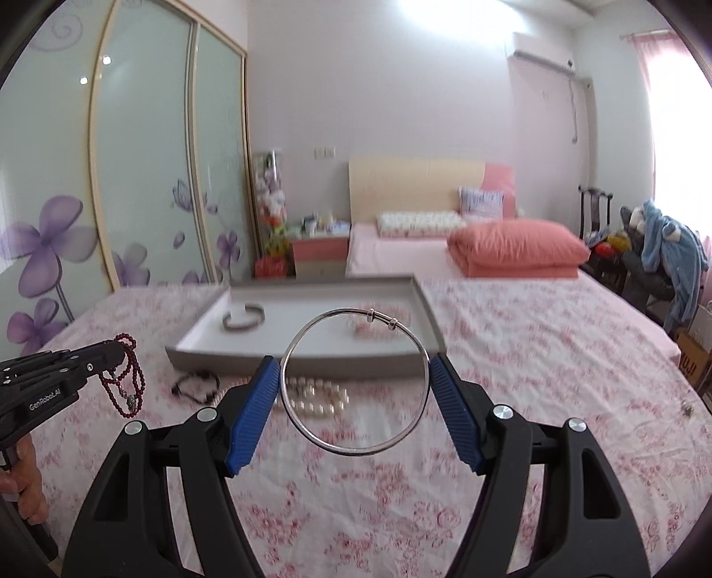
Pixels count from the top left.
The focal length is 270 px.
i need the depth for the surface at column 130, row 197
Report lengths in meters. Answer in JSON.
Answer:
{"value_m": 0.89}
the depth at the surface at column 240, row 188, in meters? Answer in JSON.
Answer:
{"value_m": 2.03}
Work out how far the surface at column 553, row 322 is from the camera's viewpoint. Report lengths in meters. Answer in JSON.
Answer:
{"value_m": 0.34}
I'm trying to figure out if the surface at column 180, row 173 or the surface at column 389, row 489 is closer to the camera. Which? Answer in JSON.
Answer:
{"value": "surface at column 389, row 489"}
